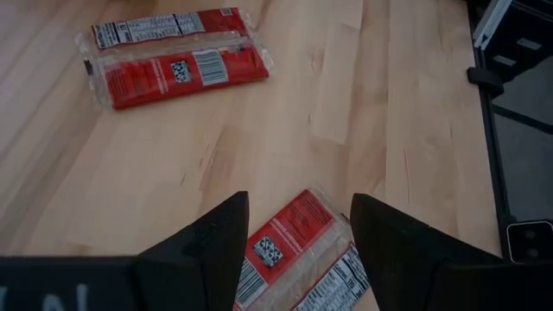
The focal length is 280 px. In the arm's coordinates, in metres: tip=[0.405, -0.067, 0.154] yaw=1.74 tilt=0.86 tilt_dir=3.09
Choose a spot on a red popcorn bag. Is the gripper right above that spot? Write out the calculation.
Red popcorn bag: pixel (160, 57)
Spot straight below the gripper: (245, 260)
Gap right in the image ≈ -0.102 m
Gap up in the image ≈ 0.186 m
Image right, in the arm's axes = (cos(yaw), sin(yaw)) = (cos(1.74), sin(1.74)) = (-0.168, 0.986)
Image up, in the arm's axes = (-sin(yaw), cos(yaw)) = (-0.986, -0.168)
Move = gap right × image right + gap up × image up = -0.102 × (-0.168, 0.986) + 0.186 × (-0.986, -0.168) = (-0.166, -0.132) m
Target = tip + move = (0.405, -0.067) + (-0.166, -0.132) = (0.239, -0.199) m
Length of the move = √((-0.166)² + (-0.132)²) = 0.212 m
Lined up (within 0.02 m)? 0.212 ≥ 0.02, so no
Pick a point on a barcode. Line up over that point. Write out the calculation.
Barcode: pixel (212, 68)
Spot straight below the gripper: (245, 260)
Gap right in the image ≈ -0.051 m
Gap up in the image ≈ 0.185 m
Image right, in the arm's axes = (cos(yaw), sin(yaw)) = (cos(1.74), sin(1.74)) = (-0.168, 0.986)
Image up, in the arm's axes = (-sin(yaw), cos(yaw)) = (-0.986, -0.168)
Move = gap right × image right + gap up × image up = -0.051 × (-0.168, 0.986) + 0.185 × (-0.986, -0.168) = (-0.174, -0.081) m
Target = tip + move = (0.405, -0.067) + (-0.174, -0.081) = (0.231, -0.148) m
Length of the move = √((-0.174)² + (-0.081)²) = 0.192 m
Lined up already (within 0.02 m)? 0.192 ≥ 0.02, so no
